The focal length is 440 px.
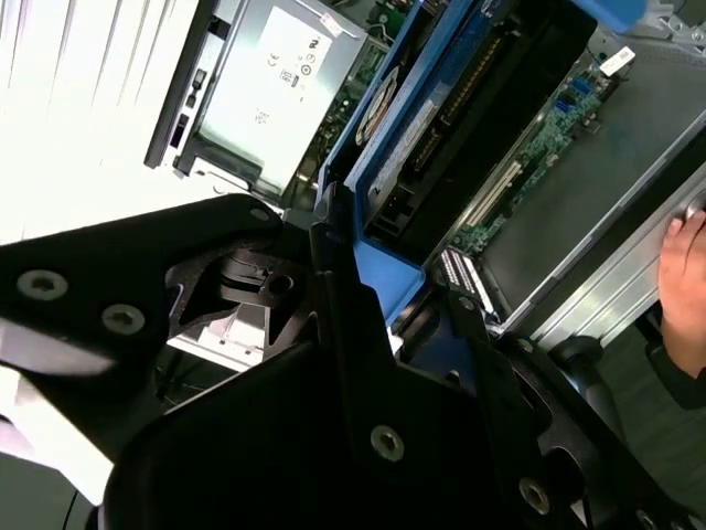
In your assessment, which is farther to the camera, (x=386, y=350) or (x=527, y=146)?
(x=527, y=146)

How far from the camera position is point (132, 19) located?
0.421 metres

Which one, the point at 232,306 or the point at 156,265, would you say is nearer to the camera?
the point at 156,265

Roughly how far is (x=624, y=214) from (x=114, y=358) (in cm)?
38.1

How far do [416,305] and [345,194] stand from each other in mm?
46

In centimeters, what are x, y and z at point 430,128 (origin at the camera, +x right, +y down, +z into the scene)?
(2.3, -3.9, 12.6)

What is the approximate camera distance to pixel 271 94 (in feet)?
1.007

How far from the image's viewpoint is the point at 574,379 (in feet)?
2.043

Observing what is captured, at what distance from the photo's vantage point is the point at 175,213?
0.306 ft

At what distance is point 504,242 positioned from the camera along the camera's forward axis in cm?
49.7

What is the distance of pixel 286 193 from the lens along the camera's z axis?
351 millimetres

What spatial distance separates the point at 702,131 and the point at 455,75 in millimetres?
296

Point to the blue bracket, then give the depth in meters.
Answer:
(403, 122), 0.144 meters

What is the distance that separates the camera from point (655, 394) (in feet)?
5.811

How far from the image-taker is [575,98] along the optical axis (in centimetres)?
44.3

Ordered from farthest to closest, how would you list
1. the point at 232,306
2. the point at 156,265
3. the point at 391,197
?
the point at 391,197
the point at 232,306
the point at 156,265

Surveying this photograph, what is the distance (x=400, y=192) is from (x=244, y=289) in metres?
0.056

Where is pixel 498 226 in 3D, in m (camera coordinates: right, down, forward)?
(0.174, -0.043, 0.519)
